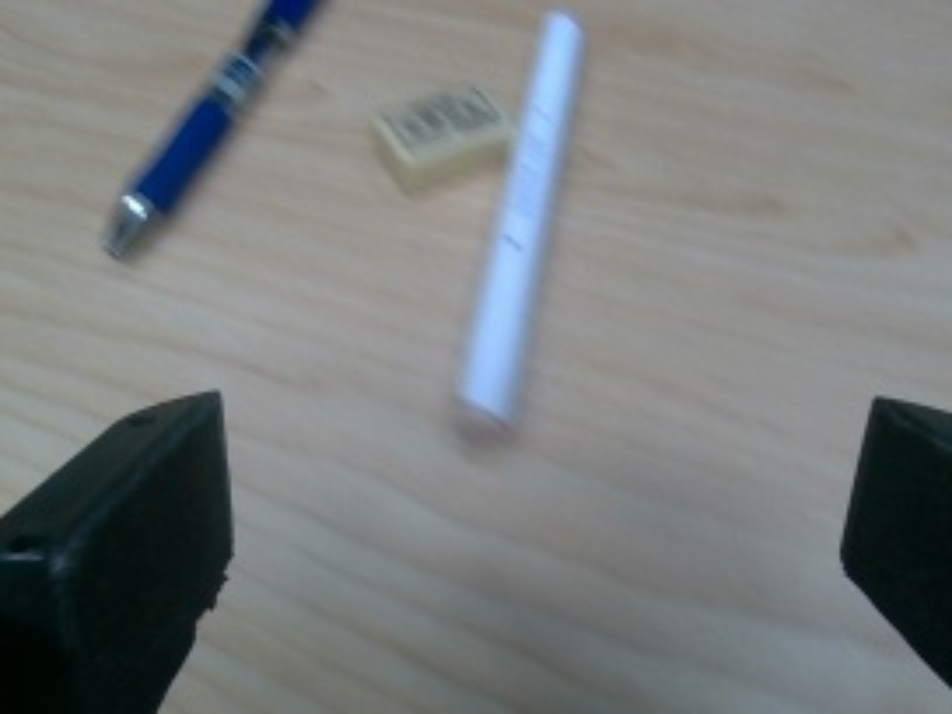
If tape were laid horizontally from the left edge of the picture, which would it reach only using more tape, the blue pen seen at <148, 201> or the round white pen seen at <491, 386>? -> The round white pen.
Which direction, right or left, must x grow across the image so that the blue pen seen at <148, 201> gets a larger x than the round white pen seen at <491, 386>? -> Left.
